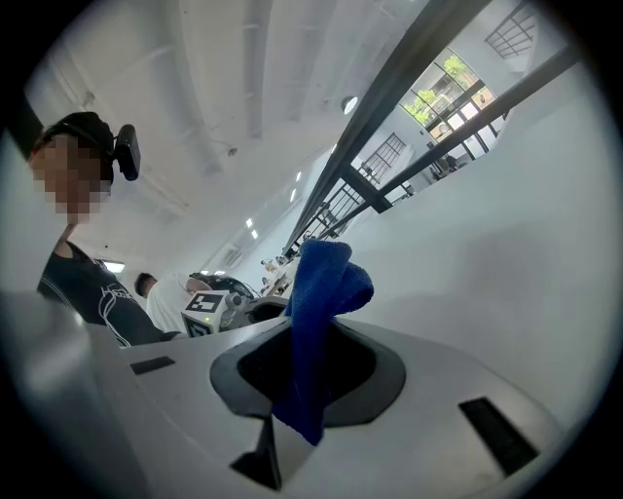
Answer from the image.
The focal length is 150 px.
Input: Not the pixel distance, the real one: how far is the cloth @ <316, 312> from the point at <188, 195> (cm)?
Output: They're about 415.2 cm apart.
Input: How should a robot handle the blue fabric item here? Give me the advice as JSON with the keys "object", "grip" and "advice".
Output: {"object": "blue cloth", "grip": "gentle pinch", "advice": "Pinch a raised fold and lift slowly so the soft fabric does not snag."}
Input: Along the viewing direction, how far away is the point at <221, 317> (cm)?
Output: The point at <221, 317> sits about 20.5 cm away.
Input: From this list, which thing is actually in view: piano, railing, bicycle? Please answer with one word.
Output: Railing
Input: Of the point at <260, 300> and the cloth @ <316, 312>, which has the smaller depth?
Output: The cloth @ <316, 312>, I think.
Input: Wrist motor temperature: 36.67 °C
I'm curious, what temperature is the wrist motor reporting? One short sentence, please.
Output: The wrist motor is at 36.67 °C.
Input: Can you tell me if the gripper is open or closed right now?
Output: I can't tell whether the gripper is open or closed, because its jaws aren't clearly visible in this photo.
